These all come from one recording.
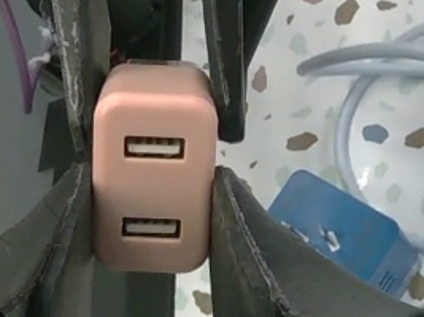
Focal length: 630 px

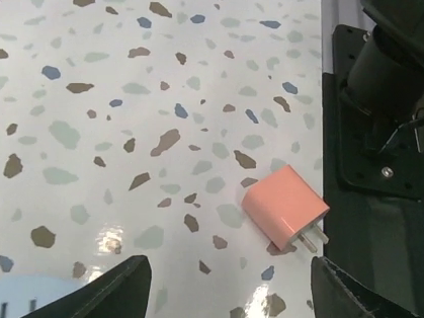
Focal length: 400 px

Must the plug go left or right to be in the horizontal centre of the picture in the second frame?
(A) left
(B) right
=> (A)
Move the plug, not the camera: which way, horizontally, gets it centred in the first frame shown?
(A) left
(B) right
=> (A)
